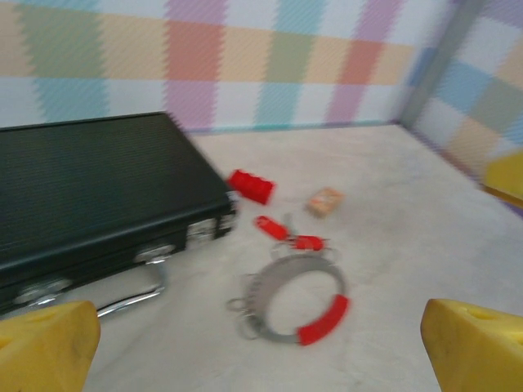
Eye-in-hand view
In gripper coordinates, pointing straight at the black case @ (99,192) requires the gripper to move down.
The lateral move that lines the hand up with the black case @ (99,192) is 15.3 cm to the left.
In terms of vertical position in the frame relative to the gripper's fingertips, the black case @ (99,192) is further up.
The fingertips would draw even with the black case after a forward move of 21.3 cm.
